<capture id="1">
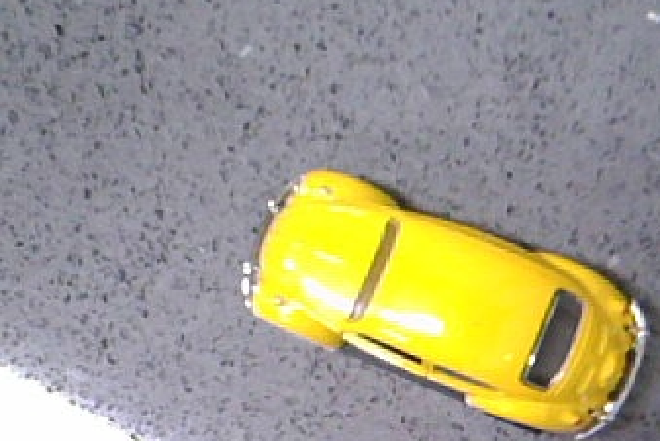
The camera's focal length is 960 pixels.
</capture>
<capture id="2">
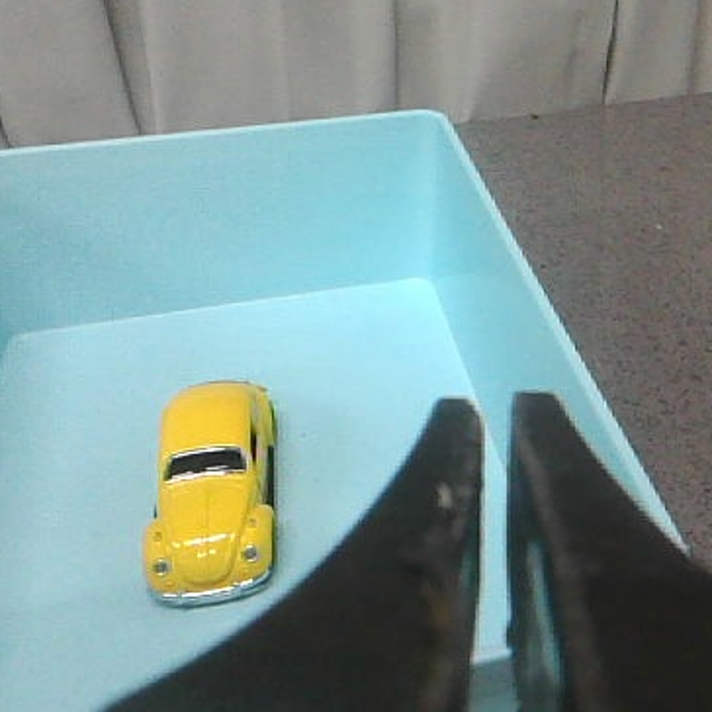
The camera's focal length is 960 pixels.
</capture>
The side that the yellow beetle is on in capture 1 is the right.
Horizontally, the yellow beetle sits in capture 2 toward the left.
